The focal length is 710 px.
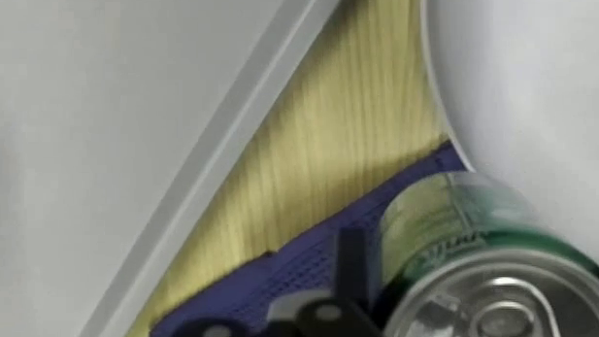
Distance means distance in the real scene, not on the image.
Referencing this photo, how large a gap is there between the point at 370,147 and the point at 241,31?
7.7cm

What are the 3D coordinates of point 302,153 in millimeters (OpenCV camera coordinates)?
(2, -7, 329)

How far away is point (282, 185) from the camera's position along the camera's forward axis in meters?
0.337

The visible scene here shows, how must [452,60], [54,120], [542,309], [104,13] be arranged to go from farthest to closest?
[54,120], [104,13], [452,60], [542,309]

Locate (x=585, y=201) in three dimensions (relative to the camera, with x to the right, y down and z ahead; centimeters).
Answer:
(13.0, 1.5, 31.1)

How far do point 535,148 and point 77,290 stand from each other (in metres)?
0.238

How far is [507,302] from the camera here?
5.54 inches

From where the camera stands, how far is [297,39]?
11.39 inches

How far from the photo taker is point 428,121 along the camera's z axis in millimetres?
315

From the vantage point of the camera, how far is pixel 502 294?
5.53 inches

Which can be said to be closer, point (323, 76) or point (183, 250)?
point (323, 76)

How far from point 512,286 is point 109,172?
9.57 inches

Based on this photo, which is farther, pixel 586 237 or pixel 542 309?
pixel 586 237

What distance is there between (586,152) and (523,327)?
0.619 feet

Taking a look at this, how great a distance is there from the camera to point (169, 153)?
335 mm

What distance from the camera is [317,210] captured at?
0.339 metres

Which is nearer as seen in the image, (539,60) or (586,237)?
(539,60)

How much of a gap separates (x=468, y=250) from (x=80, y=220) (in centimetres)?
25.6

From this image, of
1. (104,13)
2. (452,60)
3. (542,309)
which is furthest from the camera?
(104,13)

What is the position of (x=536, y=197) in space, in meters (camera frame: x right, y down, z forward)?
(0.107, 0.013, 0.310)

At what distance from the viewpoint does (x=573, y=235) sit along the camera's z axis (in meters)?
0.315

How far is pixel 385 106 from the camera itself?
1.033 ft

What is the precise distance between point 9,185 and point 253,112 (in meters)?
0.133
